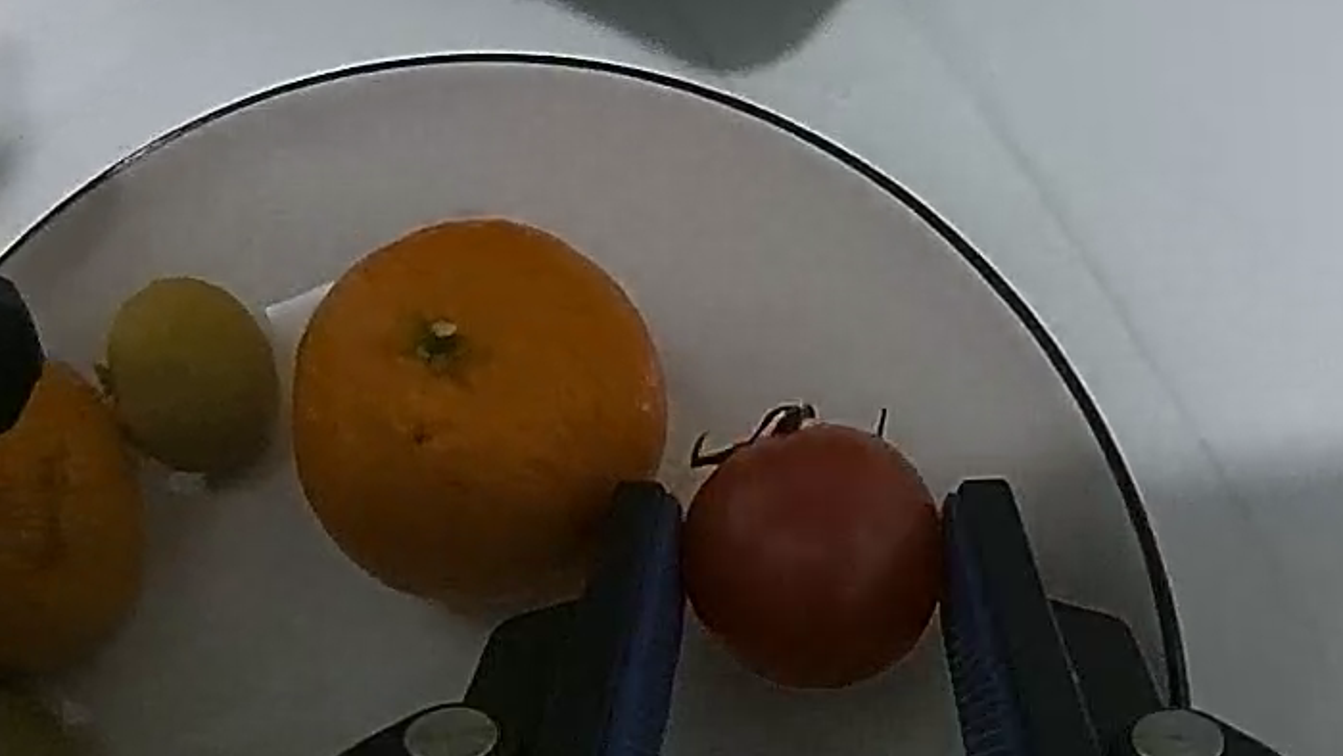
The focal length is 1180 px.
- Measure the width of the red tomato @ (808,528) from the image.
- 0.027 m
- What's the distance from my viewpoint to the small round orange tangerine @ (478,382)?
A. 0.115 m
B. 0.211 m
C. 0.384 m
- A
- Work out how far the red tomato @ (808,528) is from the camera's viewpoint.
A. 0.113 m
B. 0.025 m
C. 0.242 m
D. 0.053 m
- A
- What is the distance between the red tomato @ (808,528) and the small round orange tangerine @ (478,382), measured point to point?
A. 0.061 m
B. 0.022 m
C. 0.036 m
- C
